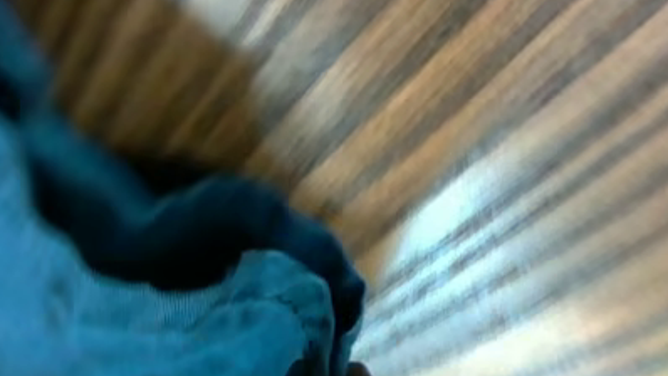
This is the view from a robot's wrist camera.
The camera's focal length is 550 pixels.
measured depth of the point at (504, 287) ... 93 mm
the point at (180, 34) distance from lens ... 70 mm
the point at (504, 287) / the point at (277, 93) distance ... 51 mm
